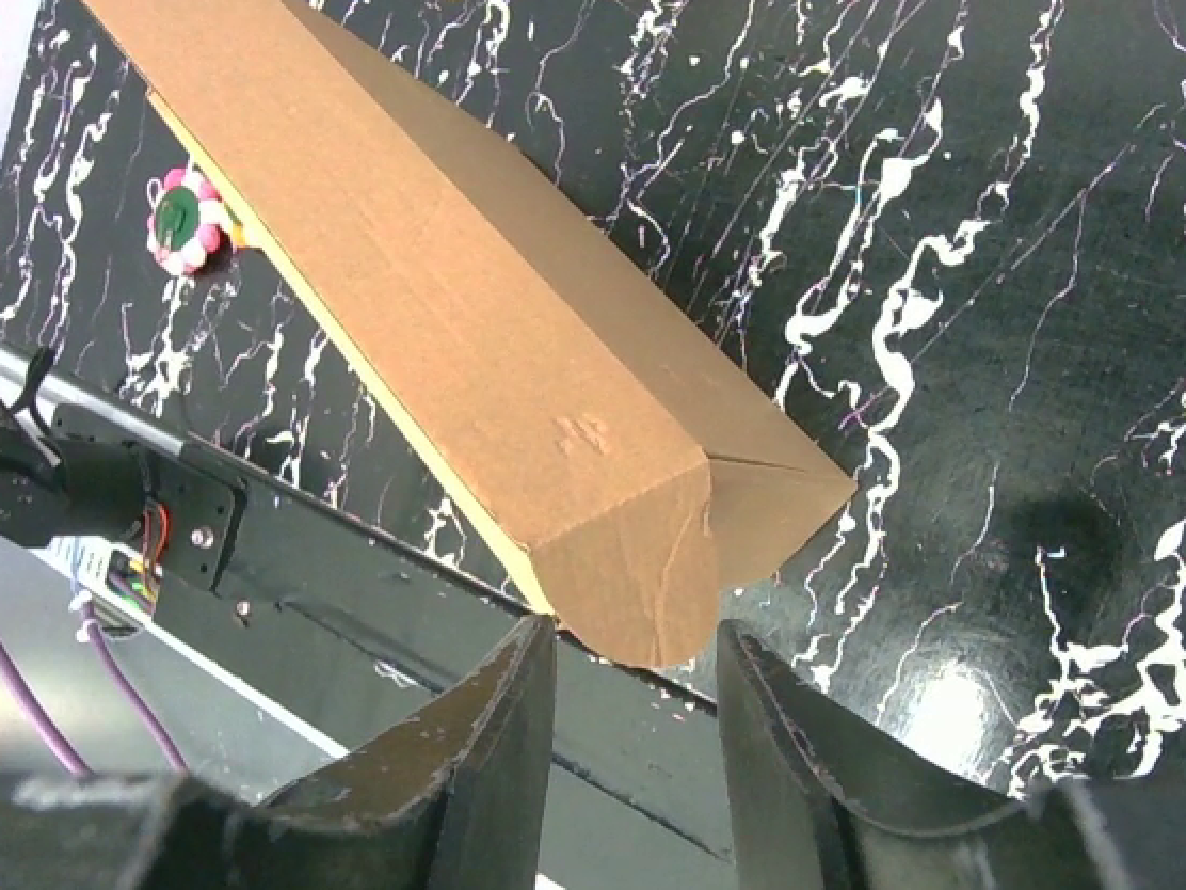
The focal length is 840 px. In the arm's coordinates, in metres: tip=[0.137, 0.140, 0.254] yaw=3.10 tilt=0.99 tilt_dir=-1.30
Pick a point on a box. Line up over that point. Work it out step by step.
Box: pixel (636, 483)
Where the gripper would land: (872, 587)
Offset right in the picture ~ -0.019 m
Offset up in the picture ~ 0.030 m
Picture right, in the arm's axes = (cos(yaw), sin(yaw)) = (cos(3.10), sin(3.10)) = (-0.999, 0.042)
Picture up, in the arm's axes = (-sin(yaw), cos(yaw)) = (-0.042, -0.999)
Move = offset right * picture right + offset up * picture up = -0.019 * (-0.999, 0.042) + 0.030 * (-0.042, -0.999) = (0.018, -0.031) m
New position = tip + move = (0.137, 0.140) + (0.018, -0.031) = (0.155, 0.109) m
Distance to move = sqrt(0.018**2 + (-0.031)**2) = 0.036 m
Already lined up (within 0.02 m)? 0.036 >= 0.02, so no
